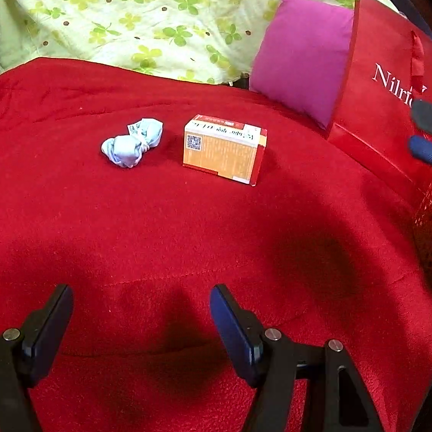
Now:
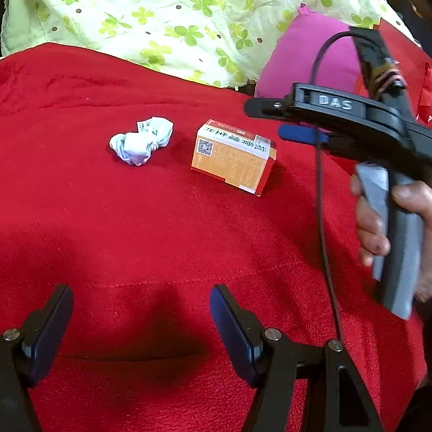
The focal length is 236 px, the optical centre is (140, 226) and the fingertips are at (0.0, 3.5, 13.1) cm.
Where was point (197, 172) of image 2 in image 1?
[189, 168]
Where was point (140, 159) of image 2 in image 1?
[131, 161]
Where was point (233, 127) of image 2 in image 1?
[221, 120]
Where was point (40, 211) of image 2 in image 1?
[37, 218]
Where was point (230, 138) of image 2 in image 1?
[218, 130]
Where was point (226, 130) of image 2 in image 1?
[213, 122]
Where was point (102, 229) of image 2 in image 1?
[96, 231]
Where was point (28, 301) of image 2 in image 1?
[28, 303]
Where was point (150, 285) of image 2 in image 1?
[146, 282]
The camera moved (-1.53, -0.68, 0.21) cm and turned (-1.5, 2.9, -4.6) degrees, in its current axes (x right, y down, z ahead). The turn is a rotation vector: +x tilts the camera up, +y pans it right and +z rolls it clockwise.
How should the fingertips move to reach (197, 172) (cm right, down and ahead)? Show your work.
Match in image 1: (189, 168)
Lens distortion: small
With the camera's turn undone = (189, 168) rotated by (1.5, -2.9, 4.6) degrees = (182, 166)
Parallax in x = 182 − 197 = -15 px
Pixels from centre = 182 − 140 = 42 px
Depth = (focal length × move right − pixels from centre × move ahead) ÷ parallax = (236 × (-1.53) − 42 × 0.21) ÷ (-15) = (-361.08 − 8.82) ÷ (-15) = -369.9 ÷ (-15) = 24.7 cm
Right of the camera ≈ 6.2 cm
Down from the camera ≈ -5.8 cm
Offset = (right, down, depth) − fingertips = (6.2, -5.8, 24.7) − (0.0, 3.5, 13.1) = (6.2, -9.3, 11.6) cm
Between the fingers? no
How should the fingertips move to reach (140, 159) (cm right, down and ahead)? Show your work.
Match in image 1: (131, 161)
Lens distortion: small
With the camera's turn undone = (131, 161) rotated by (1.5, -2.9, 4.6) degrees = (124, 153)
Parallax in x = 124 − 140 = -16 px
Pixels from centre = 124 − 140 = -16 px
Depth = (focal length × move right − pixels from centre × move ahead) ÷ parallax = (236 × (-1.53) − (-16) × 0.21) ÷ (-16) = (-361.08 − (-3.36)) ÷ (-16) = -357.72 ÷ (-16) = 22.4 cm
Right of the camera ≈ 0.1 cm
Down from the camera ≈ -6.5 cm
Offset = (right, down, depth) − fingertips = (0.1, -6.5, 22.4) − (0.0, 3.5, 13.1) = (0.1, -10.0, 9.3) cm
Between the fingers? no
